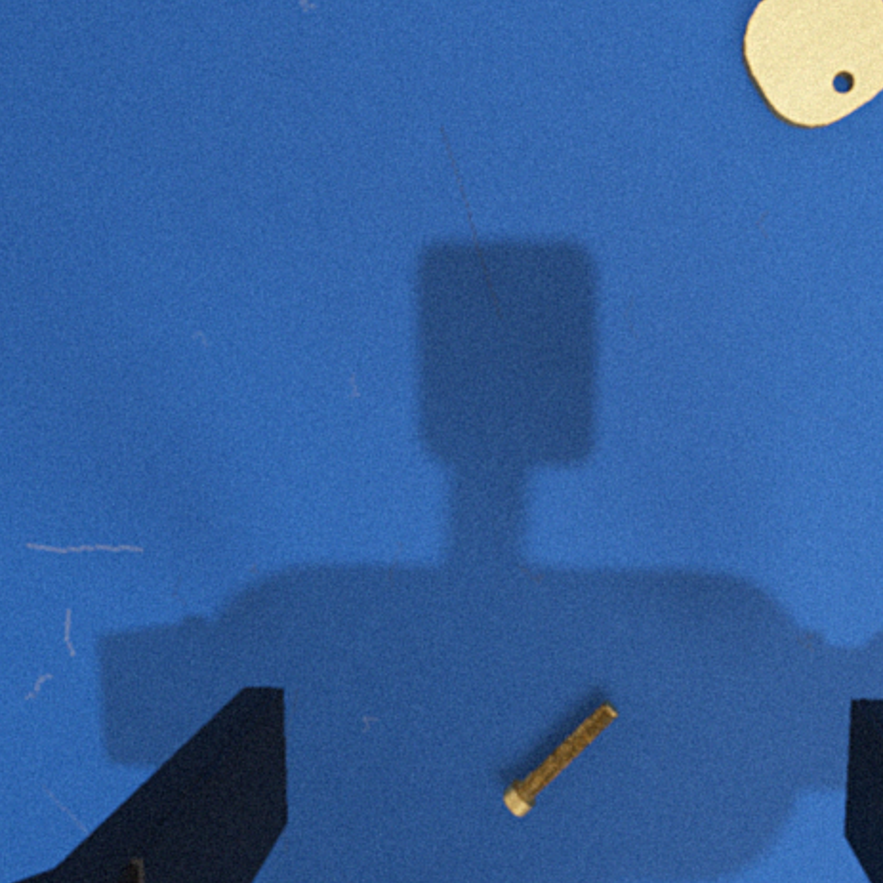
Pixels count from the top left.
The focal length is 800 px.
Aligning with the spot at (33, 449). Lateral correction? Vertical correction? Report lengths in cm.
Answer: left by 10.4 cm; up by 4.3 cm
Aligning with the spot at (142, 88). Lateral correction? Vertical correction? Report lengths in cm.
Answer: left by 7.7 cm; up by 10.9 cm
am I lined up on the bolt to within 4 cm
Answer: yes
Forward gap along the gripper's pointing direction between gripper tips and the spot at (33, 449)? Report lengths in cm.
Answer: approximately 3.5 cm
